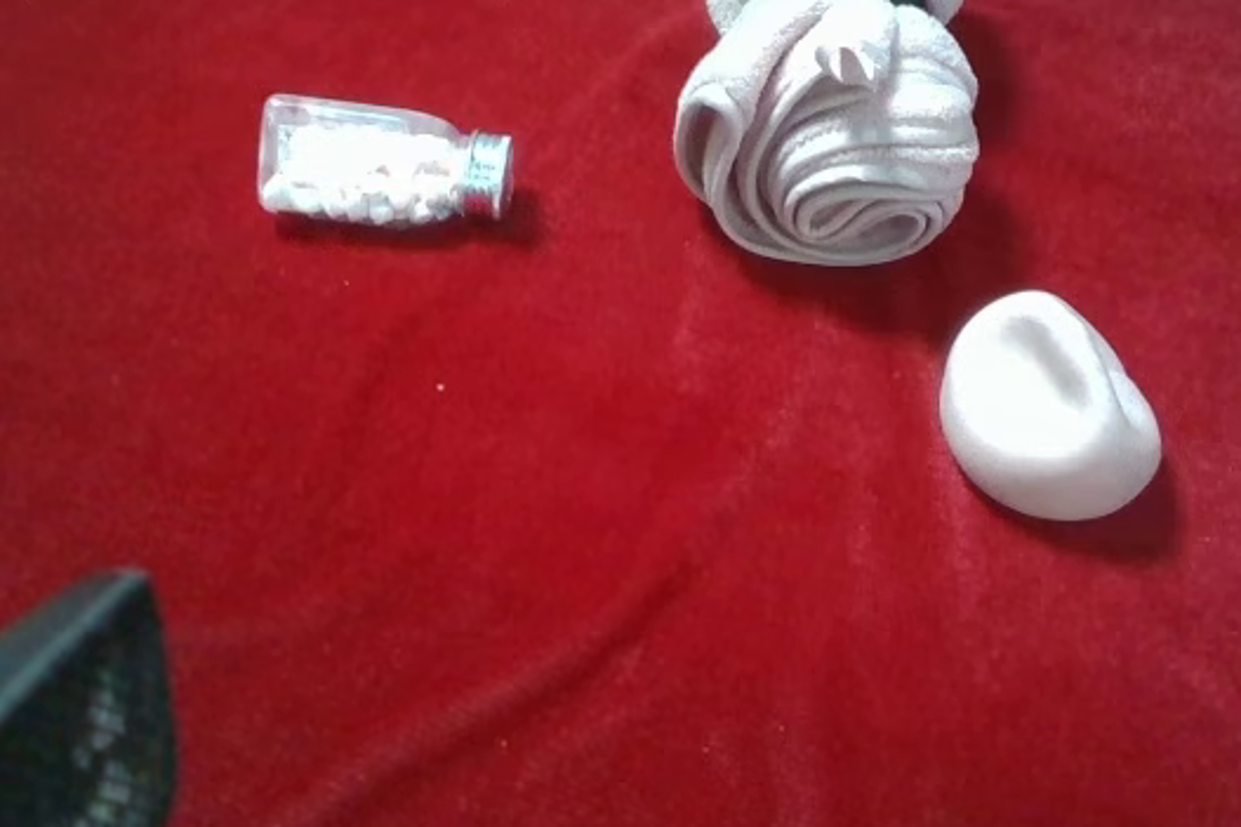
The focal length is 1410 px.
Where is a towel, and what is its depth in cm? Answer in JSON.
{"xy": [823, 121], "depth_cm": 46.4}
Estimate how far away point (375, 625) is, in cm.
41.7
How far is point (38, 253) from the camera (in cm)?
50.8
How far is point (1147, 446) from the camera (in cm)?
42.8
